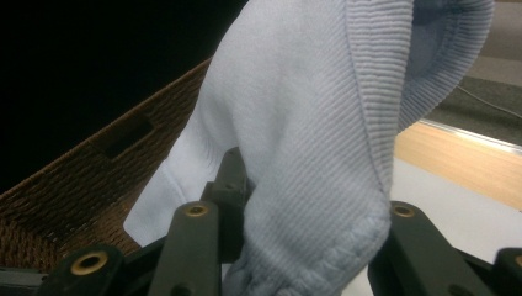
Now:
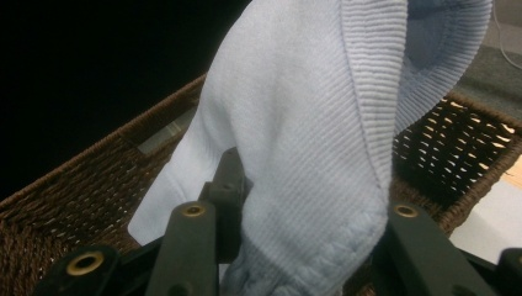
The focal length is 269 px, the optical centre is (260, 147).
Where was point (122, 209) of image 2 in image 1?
[94, 208]
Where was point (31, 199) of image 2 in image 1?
[17, 196]
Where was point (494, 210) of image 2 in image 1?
hidden
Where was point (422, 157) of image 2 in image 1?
hidden
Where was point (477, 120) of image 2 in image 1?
hidden
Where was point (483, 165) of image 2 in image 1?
hidden
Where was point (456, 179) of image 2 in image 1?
hidden
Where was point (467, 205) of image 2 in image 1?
hidden
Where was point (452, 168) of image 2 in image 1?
hidden
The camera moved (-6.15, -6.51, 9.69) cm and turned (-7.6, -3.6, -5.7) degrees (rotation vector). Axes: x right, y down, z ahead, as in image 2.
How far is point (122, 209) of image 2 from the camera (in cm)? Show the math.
In image 1: (94, 208)
Lens distortion: small
Without the rotation = (94, 208) rotated by (7.6, 3.6, 5.7) degrees = (116, 155)
Shift in y = 155 - 209 = -54 px
Pixels from centre = 155 - 147 = 8 px
Depth = (focal length * move down - pixels from centre * move ahead) / shift = (269 * (-6.51) - 8 * 9.69) / (-54) = (-1751.19 - 77.52) / (-54) = -1828.71 / (-54) = 33.9 cm
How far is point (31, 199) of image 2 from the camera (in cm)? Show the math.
In image 1: (17, 196)
Lens distortion: small
Without the rotation = (17, 196) rotated by (7.6, 3.6, 5.7) degrees = (46, 136)
Shift in y = 136 - 199 = -63 px
Pixels from centre = 136 - 147 = -11 px
Depth = (focal length * move down - pixels from centre * move ahead) / shift = (269 * (-6.51) - (-11) * 9.69) / (-63) = (-1751.19 - (-106.59)) / (-63) = -1644.6 / (-63) = 26.1 cm
